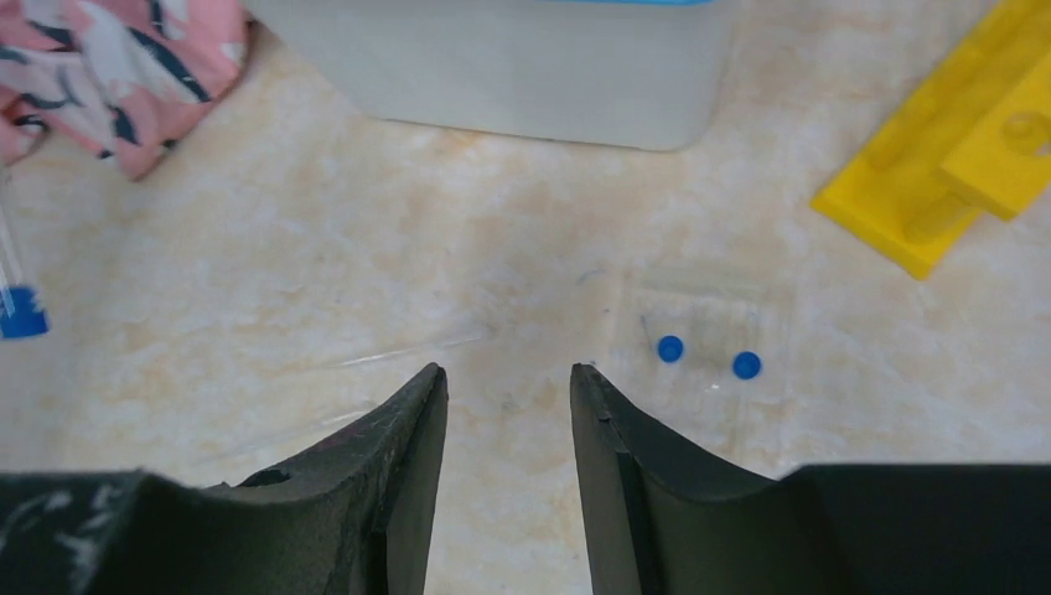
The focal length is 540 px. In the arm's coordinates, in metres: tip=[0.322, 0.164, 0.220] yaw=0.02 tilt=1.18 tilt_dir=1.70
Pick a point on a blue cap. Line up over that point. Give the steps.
Blue cap: at (24, 319)
Going straight down, the gripper lands at: (594, 427)
Gap right in the image ≈ -0.168 m
Gap up in the image ≈ 0.022 m
Image right, in the arm's axes = (cos(yaw), sin(yaw)) = (cos(0.02), sin(0.02)) = (1.000, 0.020)
Image up, in the arm's axes = (-sin(yaw), cos(yaw)) = (-0.020, 1.000)
Move = gap right * image right + gap up * image up = -0.168 * (1.000, 0.020) + 0.022 * (-0.020, 1.000) = (-0.168, 0.019) m
Goal = tip + move = (0.322, 0.164) + (-0.168, 0.019) = (0.154, 0.183) m
Length of the move = sqrt((-0.168)^2 + 0.019^2) = 0.169 m
Lined up before the move (within 0.02 m)? 0.169 >= 0.02, so no
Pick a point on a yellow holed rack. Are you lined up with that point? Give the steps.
Yellow holed rack: at (953, 161)
Going straight down, the gripper lands at: (594, 427)
Gap right in the image ≈ 0.177 m
Gap up in the image ≈ 0.108 m
Image right, in the arm's axes = (cos(yaw), sin(yaw)) = (cos(0.02), sin(0.02)) = (1.000, 0.020)
Image up, in the arm's axes = (-sin(yaw), cos(yaw)) = (-0.020, 1.000)
Move = gap right * image right + gap up * image up = 0.177 * (1.000, 0.020) + 0.108 * (-0.020, 1.000) = (0.175, 0.112) m
Goal = tip + move = (0.322, 0.164) + (0.175, 0.112) = (0.497, 0.276) m
Length of the move = sqrt(0.175^2 + 0.112^2) = 0.208 m
Lined up (within 0.02 m)? 0.208 >= 0.02, so no
